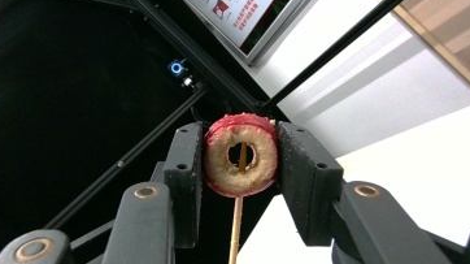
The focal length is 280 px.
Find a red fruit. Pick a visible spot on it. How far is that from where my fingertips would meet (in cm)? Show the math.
Where the fingertips would meet: at (239, 145), depth ≈ 11.2 cm
Red fruit: at (247, 128), depth ≈ 9.6 cm
Forward = object depth − fingertip depth = 9.6 − 11.2 = -1.6 cm
Right of the fingertips ≈ 0.1 cm
Down from the fingertips ≈ -0.7 cm
Distance = √(forward² + right² + down²) = √((-1.6)² + 0.1² + (-0.7)²) = 1.7 cm
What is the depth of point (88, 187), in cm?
116.9
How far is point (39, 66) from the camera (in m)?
1.273
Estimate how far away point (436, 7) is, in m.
1.122
